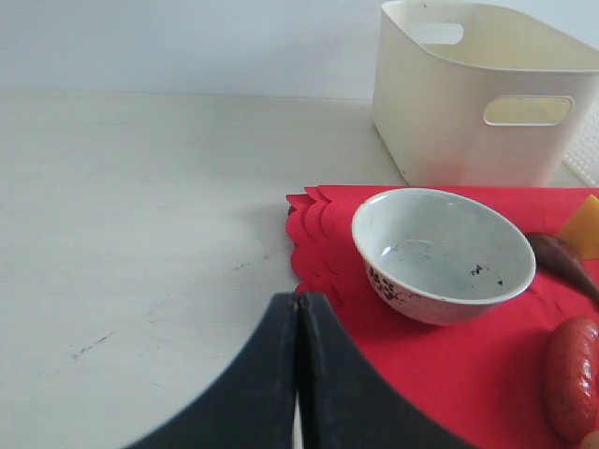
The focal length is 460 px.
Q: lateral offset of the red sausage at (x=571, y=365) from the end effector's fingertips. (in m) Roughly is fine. 0.16 meters to the right
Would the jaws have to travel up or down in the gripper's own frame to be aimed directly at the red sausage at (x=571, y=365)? down
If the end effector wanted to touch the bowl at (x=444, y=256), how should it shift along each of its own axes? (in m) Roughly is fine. 0.12 meters to the right, 0.10 meters down and 0.23 meters forward
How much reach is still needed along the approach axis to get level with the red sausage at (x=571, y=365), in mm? 123 millimeters
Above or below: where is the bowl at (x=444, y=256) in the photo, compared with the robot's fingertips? above
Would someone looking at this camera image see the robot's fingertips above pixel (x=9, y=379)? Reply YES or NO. YES
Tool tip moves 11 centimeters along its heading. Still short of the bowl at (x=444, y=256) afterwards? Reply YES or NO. YES
